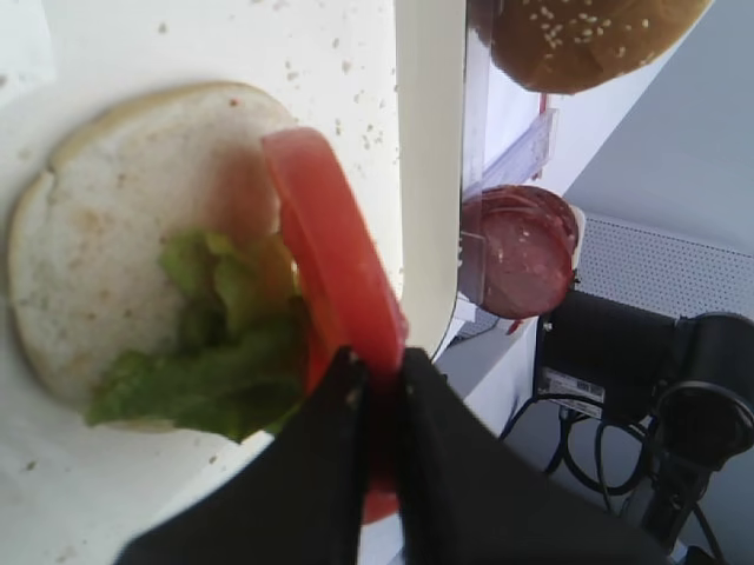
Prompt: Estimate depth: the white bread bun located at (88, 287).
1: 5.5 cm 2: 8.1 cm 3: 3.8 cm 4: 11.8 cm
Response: 4

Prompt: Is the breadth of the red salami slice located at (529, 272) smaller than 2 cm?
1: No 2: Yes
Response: 1

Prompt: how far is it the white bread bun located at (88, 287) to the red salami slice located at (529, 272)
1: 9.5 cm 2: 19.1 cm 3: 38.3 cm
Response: 2

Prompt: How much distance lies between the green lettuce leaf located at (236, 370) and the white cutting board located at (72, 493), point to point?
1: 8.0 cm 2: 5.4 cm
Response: 2

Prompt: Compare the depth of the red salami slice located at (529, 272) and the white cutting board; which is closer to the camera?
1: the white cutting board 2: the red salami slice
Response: 1

